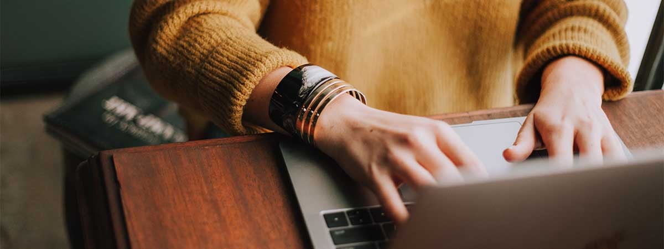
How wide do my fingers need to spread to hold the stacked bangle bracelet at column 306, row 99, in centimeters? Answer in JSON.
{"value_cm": 6}
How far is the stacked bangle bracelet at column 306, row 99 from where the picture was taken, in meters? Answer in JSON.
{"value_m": 0.63}
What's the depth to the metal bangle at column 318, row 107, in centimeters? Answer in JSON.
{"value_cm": 62}
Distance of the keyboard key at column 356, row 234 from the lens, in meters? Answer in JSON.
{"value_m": 0.55}
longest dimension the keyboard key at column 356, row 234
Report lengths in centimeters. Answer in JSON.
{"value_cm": 4}
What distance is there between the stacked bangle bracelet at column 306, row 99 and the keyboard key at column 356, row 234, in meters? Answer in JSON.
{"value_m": 0.13}
